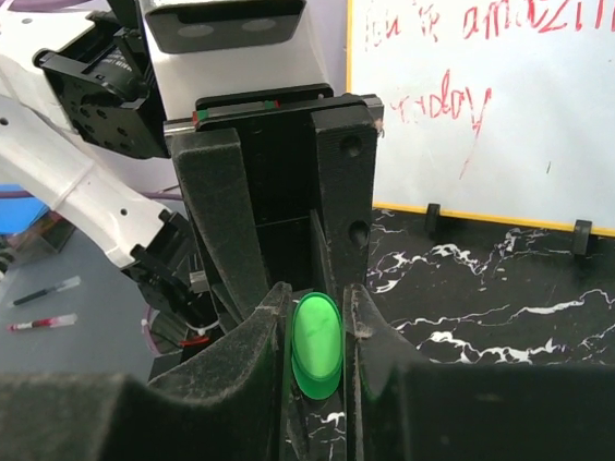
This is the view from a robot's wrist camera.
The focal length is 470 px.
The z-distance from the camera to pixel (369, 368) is 8 cm.
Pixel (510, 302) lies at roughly 43 cm from the camera.
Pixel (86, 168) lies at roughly 45 cm from the camera.
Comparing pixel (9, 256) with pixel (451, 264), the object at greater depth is pixel (9, 256).
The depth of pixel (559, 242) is 45 cm.
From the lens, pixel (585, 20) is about 39 cm away.
